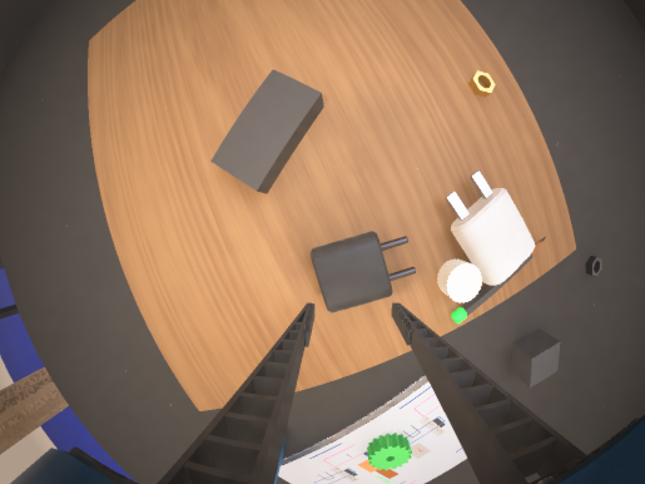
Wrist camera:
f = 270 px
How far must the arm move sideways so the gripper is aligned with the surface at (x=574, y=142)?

Right: 7.6 inches.

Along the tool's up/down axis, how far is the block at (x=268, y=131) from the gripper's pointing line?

Up: 3.9 inches.

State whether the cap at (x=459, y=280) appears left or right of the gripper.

Right.

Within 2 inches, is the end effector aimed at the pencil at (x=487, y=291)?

No.

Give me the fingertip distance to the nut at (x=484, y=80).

7.1 inches.

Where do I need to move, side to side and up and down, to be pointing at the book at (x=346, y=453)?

Left: 0.0 inches; down: 5.4 inches.

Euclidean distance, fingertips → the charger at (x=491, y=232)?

3.6 inches.

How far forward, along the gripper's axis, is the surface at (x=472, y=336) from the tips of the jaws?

0.9 inches.

